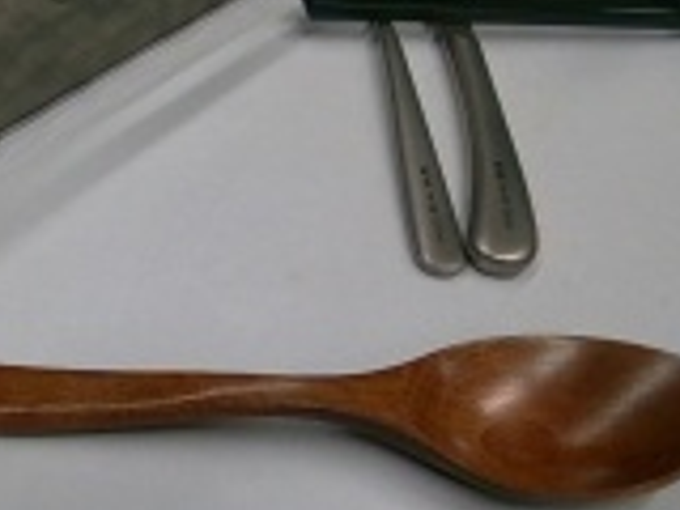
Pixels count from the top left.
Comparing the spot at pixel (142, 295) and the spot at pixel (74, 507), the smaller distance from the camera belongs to the spot at pixel (74, 507).
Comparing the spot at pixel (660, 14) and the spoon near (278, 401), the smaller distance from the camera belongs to the spoon near (278, 401).
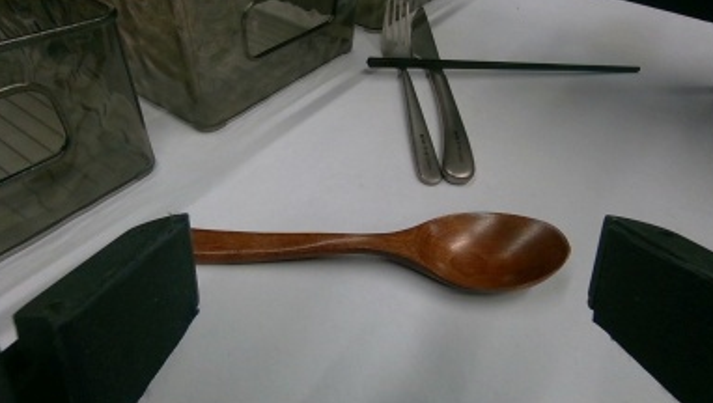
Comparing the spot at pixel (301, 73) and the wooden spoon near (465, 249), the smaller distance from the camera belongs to the wooden spoon near (465, 249).
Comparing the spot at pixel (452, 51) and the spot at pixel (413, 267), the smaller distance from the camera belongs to the spot at pixel (413, 267).
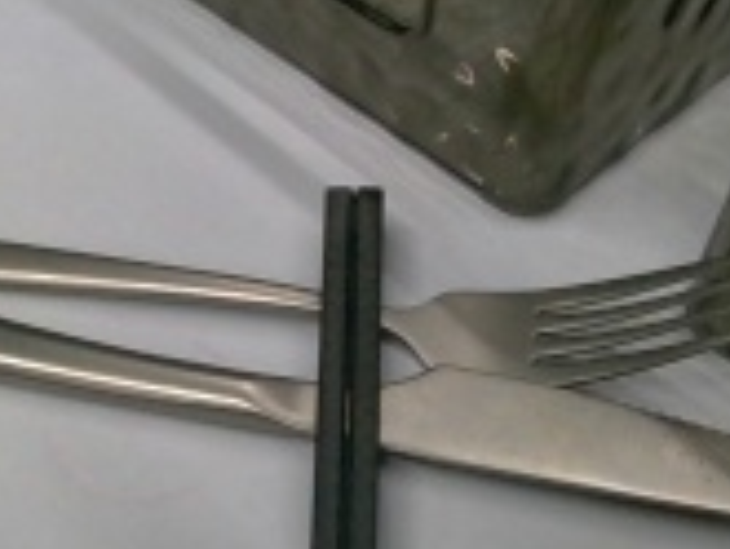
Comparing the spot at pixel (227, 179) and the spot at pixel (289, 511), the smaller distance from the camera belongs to the spot at pixel (289, 511).
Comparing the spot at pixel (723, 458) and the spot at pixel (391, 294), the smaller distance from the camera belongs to the spot at pixel (723, 458).
